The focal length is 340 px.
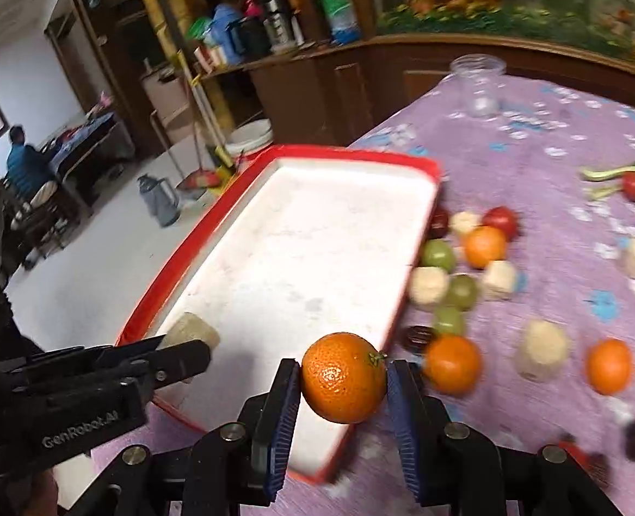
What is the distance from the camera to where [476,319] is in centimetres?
21.3

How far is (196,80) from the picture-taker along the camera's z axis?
1.715m

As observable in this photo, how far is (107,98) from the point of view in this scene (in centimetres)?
295.2

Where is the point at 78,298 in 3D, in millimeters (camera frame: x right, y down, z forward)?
(-1636, 241, 1848)

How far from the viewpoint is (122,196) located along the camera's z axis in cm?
279.4

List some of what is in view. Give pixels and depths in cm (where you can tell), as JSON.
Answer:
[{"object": "small tomato", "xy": [633, 185]}, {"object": "beige chunk", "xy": [543, 349], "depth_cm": 15.8}, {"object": "clear plastic cup", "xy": [480, 82]}, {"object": "purple flowered tablecloth", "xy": [608, 447], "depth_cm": 11.8}]

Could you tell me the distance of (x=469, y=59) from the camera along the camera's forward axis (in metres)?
0.395

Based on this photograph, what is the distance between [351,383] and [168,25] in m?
2.337

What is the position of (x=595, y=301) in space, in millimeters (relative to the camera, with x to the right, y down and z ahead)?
(209, 29, 188)

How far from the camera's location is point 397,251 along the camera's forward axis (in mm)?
275

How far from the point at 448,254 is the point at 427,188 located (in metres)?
0.101

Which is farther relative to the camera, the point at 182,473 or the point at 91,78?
the point at 91,78

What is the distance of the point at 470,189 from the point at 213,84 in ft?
6.348

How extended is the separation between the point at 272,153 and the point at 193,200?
1.962 m

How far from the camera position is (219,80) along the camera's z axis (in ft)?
5.849

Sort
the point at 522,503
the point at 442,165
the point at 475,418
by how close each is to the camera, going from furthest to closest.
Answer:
the point at 442,165 > the point at 475,418 > the point at 522,503

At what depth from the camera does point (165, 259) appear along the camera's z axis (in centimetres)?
178.8

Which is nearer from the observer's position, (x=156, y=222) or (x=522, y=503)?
(x=522, y=503)
